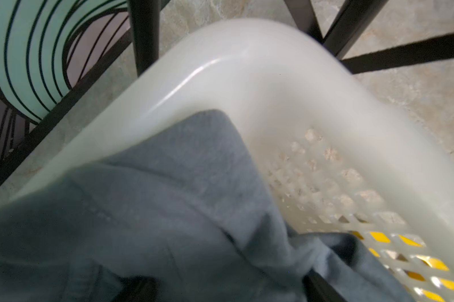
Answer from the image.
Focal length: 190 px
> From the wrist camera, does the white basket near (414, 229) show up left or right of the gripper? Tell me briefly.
Horizontally, the white basket near (414, 229) is offset from the gripper to the right.
